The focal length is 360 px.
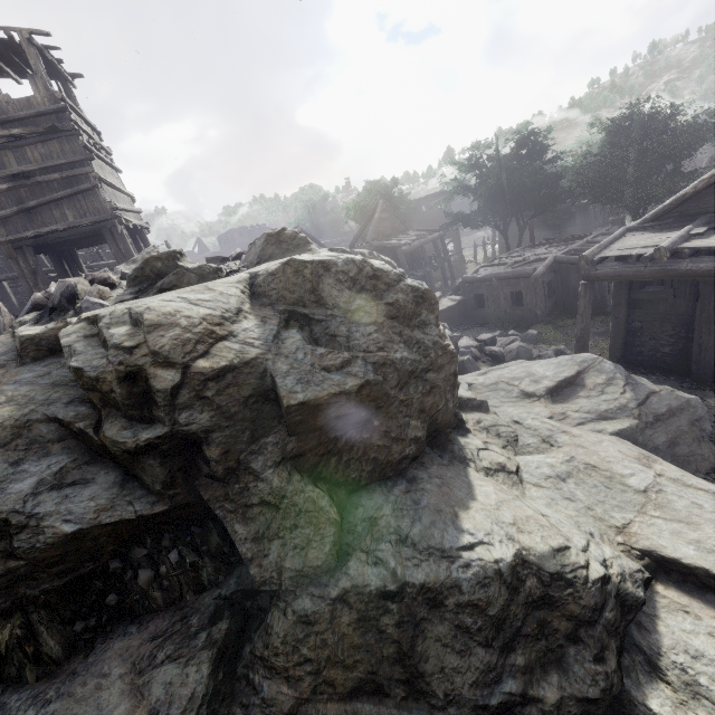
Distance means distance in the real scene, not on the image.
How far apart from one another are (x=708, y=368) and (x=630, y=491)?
27.6 ft

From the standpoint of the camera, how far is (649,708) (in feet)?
12.7

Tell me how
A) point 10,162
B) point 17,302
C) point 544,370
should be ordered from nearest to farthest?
point 544,370 → point 10,162 → point 17,302

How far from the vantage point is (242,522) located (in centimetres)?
420

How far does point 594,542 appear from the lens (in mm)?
5152

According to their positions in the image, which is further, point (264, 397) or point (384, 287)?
point (384, 287)

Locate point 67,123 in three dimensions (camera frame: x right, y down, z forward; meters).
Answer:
(-9.40, -7.59, 11.59)

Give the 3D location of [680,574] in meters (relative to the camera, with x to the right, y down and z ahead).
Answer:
(4.39, 2.95, 4.85)

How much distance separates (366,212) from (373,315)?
41.8 meters

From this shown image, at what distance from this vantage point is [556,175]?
3206 centimetres

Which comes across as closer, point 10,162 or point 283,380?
point 283,380

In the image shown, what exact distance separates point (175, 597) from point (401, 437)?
11.4ft

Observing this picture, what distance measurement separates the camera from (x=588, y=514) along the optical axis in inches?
237

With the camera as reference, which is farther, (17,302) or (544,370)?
(17,302)

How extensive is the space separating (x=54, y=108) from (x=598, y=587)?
58.7ft

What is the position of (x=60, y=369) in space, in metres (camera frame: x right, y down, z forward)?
(-3.92, 0.16, 4.73)

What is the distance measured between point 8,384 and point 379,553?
5048 millimetres

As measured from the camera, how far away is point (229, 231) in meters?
67.6

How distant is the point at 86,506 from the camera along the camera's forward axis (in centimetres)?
380

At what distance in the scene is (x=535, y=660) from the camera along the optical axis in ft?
13.4

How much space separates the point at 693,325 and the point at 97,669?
1617 centimetres

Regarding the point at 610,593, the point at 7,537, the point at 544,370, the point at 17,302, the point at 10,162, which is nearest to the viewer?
the point at 7,537

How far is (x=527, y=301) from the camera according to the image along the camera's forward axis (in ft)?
64.1
